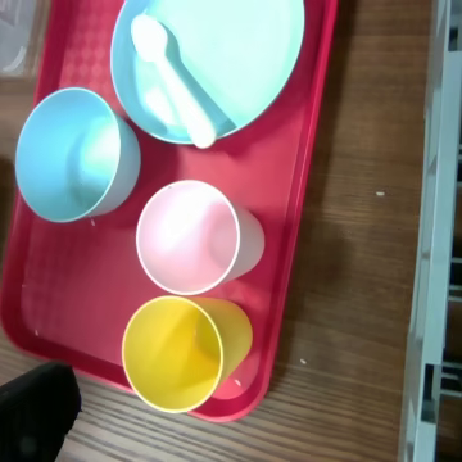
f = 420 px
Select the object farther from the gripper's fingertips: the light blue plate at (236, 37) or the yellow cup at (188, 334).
light blue plate
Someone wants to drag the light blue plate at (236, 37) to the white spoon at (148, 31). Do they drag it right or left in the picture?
left
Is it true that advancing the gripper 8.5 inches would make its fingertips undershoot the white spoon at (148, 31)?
Yes
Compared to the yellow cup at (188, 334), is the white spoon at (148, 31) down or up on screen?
up
